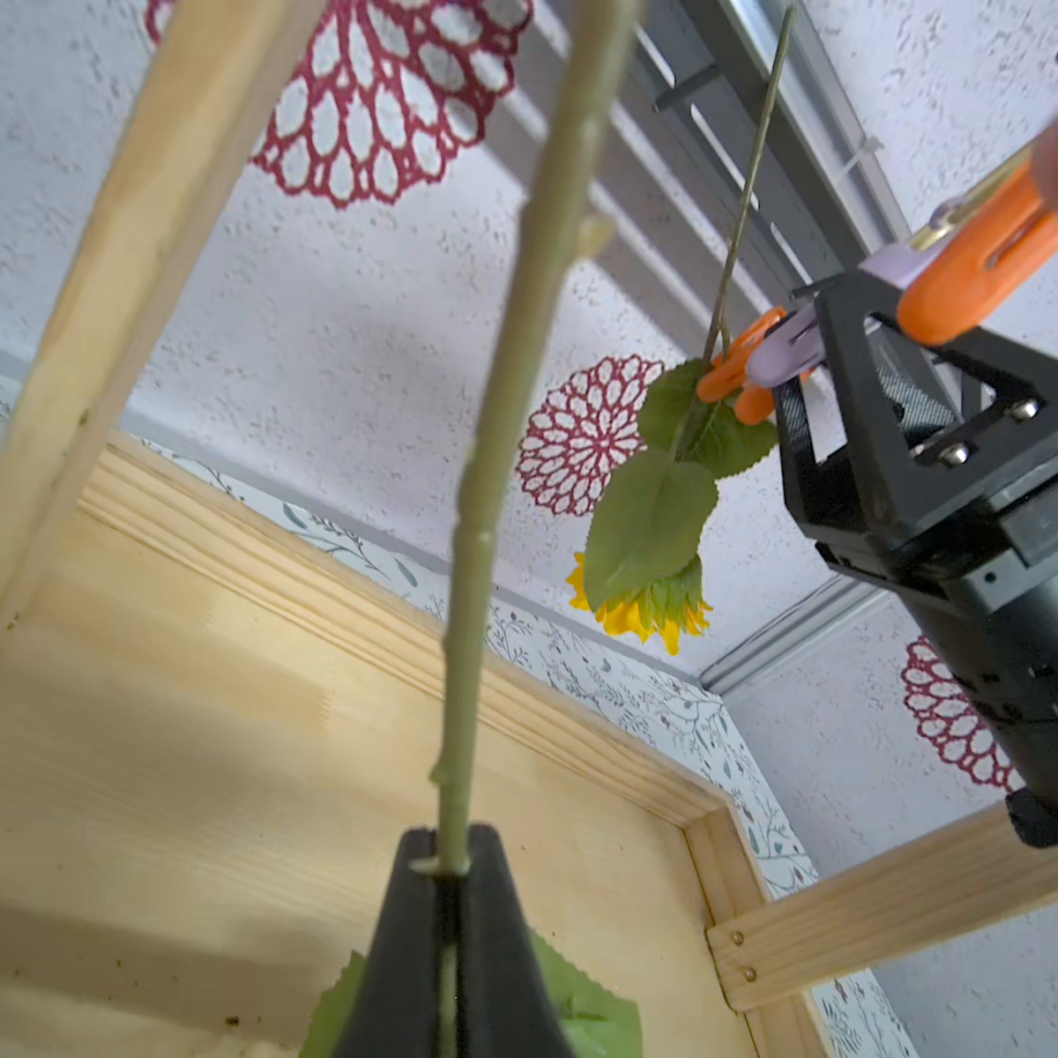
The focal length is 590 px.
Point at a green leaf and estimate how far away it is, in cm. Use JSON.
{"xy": [654, 509], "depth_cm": 30.9}
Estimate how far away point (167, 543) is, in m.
0.329
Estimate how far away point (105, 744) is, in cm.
25.3
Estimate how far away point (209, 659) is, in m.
0.313
